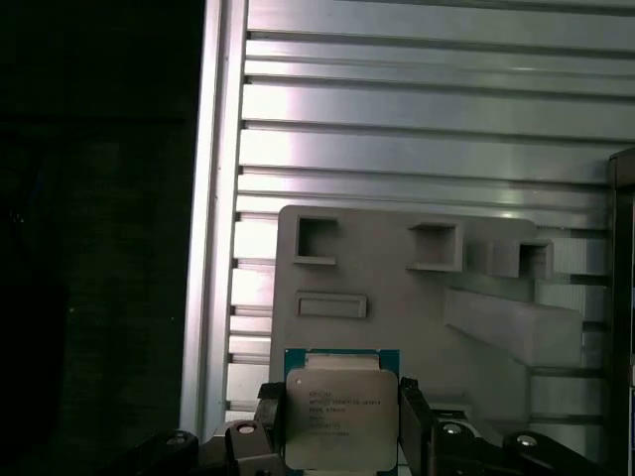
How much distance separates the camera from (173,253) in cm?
114.1

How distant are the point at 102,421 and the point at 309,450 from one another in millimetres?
1224

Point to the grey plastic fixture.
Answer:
(397, 297)

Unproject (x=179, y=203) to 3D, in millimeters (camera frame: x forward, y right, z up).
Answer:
(1149, -399, 112)

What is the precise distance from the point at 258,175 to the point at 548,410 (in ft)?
1.04

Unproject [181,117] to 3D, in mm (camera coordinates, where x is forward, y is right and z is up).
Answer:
(1162, -398, 369)

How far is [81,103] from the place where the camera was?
115.8cm

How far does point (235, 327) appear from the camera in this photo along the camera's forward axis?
33.2cm

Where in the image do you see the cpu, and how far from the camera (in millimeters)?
[341, 411], 147 millimeters

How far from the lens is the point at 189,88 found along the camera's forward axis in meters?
1.17

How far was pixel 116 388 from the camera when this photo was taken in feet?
3.67

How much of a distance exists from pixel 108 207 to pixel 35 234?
23.1 cm

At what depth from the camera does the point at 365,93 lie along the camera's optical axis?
0.34 metres

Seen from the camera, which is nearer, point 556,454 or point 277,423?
point 556,454

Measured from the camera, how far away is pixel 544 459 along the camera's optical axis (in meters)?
0.10

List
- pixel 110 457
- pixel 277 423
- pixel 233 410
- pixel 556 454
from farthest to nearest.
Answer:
1. pixel 110 457
2. pixel 233 410
3. pixel 277 423
4. pixel 556 454

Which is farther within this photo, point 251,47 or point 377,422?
point 251,47

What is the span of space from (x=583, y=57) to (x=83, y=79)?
127.8 centimetres

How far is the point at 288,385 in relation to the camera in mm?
148
